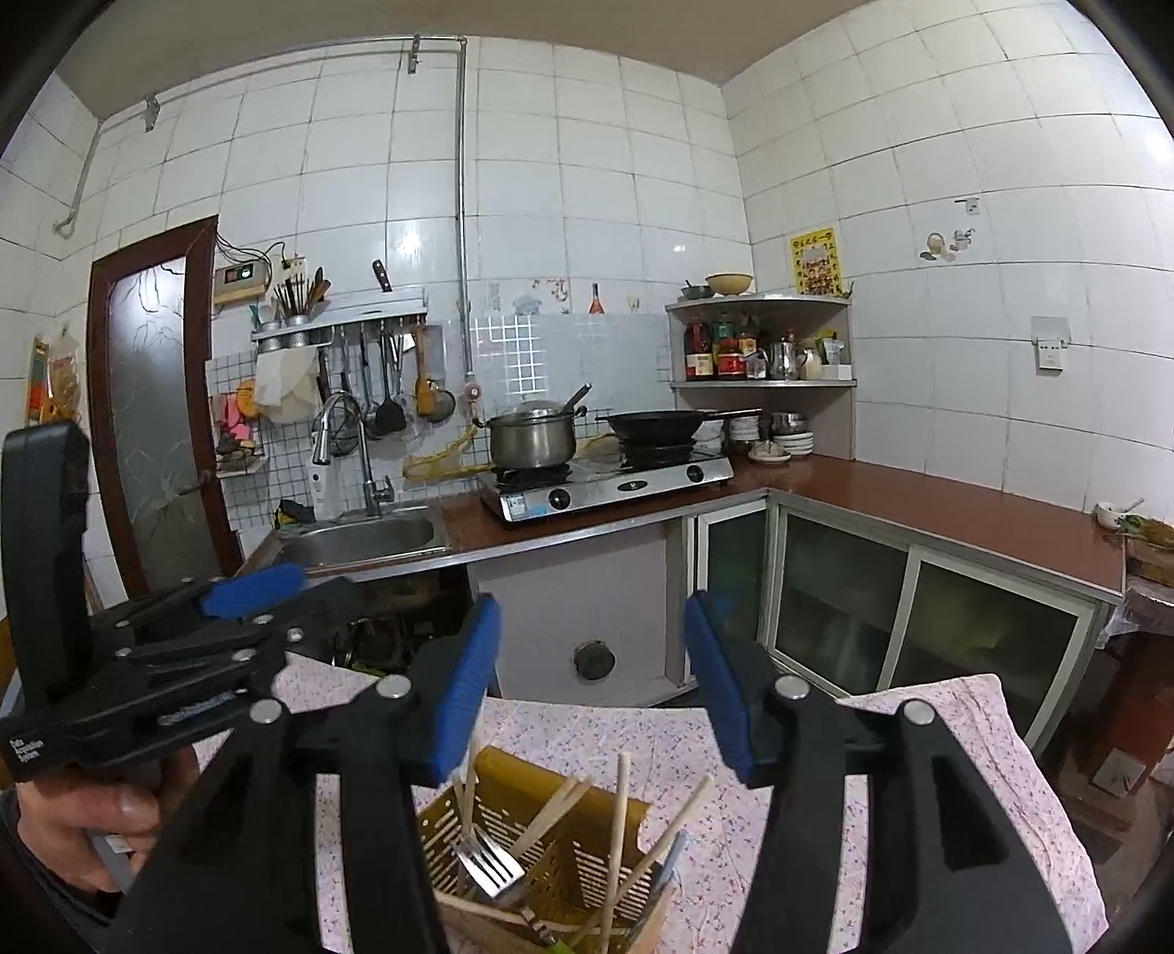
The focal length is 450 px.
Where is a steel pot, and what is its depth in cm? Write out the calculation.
Position in the image: (523, 439)
Opposite edges: (529, 410), (535, 468)
Span in the image = √((535 - 529)² + (468 - 410)²) = 58 px
Actual span ≈ 15.7 cm
Depth = focal length · actual span / span in the image = 450 · 15.7 / 58 = 121.8 cm
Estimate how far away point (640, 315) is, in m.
1.721
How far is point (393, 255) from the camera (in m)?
1.308
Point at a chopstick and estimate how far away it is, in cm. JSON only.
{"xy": [646, 862], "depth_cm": 17.2}
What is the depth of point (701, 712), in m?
0.456
